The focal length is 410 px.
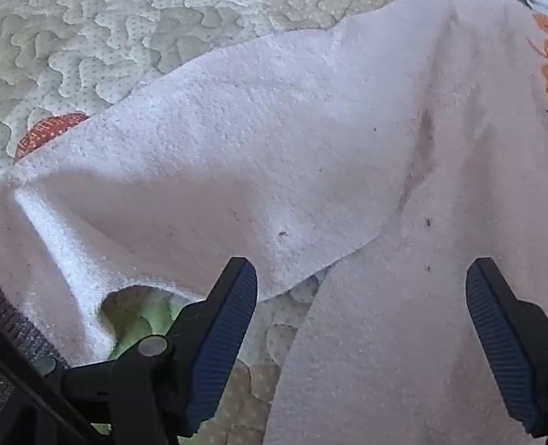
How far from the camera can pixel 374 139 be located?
8.77 inches

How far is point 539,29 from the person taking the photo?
28.2 cm

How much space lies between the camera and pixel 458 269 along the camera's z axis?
0.621ft

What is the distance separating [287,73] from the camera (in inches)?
9.21

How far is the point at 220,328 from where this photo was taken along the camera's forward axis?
3.71 inches

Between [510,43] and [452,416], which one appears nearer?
[452,416]

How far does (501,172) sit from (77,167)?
0.244 meters

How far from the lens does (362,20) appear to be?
26.7 cm

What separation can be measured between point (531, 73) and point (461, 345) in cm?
23.5

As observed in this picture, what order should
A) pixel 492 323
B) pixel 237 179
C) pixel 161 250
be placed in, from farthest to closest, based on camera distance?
pixel 237 179 → pixel 161 250 → pixel 492 323

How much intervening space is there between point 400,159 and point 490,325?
0.146 metres

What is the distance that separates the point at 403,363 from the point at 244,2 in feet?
0.818

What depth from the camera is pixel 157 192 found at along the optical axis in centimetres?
18.7

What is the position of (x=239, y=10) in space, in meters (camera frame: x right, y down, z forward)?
(-0.030, -0.144, 0.253)

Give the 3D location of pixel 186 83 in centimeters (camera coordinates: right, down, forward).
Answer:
(-5.3, -7.7, 21.9)

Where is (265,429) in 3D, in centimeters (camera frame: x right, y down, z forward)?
(-0.7, 8.3, 14.7)

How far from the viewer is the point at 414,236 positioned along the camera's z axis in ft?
0.645

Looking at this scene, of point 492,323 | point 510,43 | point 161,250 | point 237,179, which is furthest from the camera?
point 510,43

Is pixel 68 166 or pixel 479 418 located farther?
pixel 68 166

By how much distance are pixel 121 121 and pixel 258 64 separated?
0.293 ft

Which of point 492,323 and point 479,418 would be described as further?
point 479,418

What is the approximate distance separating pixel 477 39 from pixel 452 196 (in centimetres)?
16.1

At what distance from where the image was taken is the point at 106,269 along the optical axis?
15.3 cm
